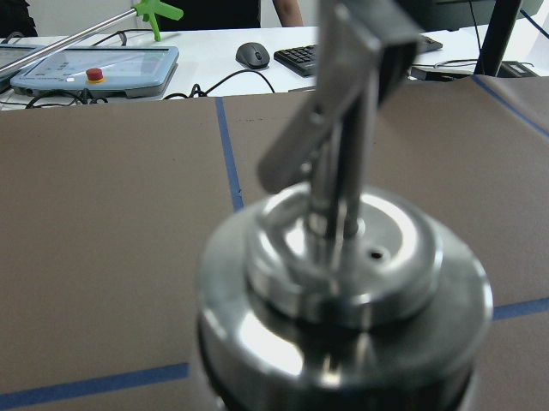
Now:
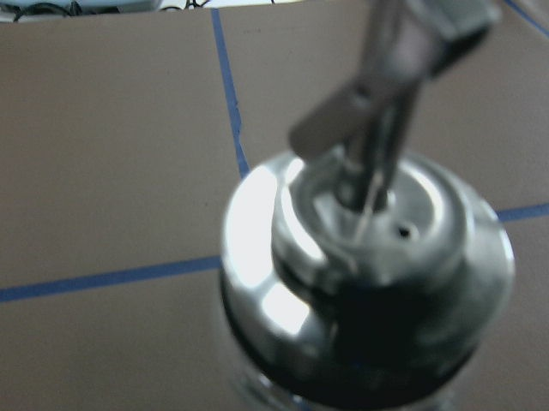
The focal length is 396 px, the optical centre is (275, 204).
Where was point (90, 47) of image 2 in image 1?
[99, 133]
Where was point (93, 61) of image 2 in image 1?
[102, 147]
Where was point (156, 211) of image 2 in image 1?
[160, 305]
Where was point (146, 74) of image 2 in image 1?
[152, 161]
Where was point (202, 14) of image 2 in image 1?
[206, 103]
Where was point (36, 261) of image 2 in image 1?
[33, 363]
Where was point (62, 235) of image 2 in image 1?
[62, 333]
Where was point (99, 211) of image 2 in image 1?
[101, 305]
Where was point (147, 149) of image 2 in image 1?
[152, 238]
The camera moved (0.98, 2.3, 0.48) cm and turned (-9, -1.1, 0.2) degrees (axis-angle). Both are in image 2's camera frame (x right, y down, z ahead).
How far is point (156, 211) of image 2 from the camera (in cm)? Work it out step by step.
In image 1: (160, 305)
Lens distortion: small
With the camera's turn undone = (160, 305) rotated by (9, 1.1, -0.2) degrees = (171, 241)
Shift in y = 241 - 211 = 30 px
Pixels from centre = 241 - 204 = 37 px
Depth = (focal length · move down - pixels from centre · move ahead) / shift = (396 · 2.3 - 37 · 0.48) / 30 = (910.8 - 17.76) / 30 = 893.04 / 30 = 29.8 cm
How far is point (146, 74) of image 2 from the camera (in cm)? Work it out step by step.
In image 1: (152, 161)
Lens distortion: small
With the camera's turn undone = (152, 161) rotated by (9, 1.1, -0.2) degrees = (156, 97)
Shift in y = 97 - 74 = 23 px
Pixels from centre = 97 - 204 = -107 px
Depth = (focal length · move down - pixels from centre · move ahead) / shift = (396 · 2.3 - (-107) · 0.48) / 23 = (910.8 - (-51.36)) / 23 = 962.16 / 23 = 41.8 cm
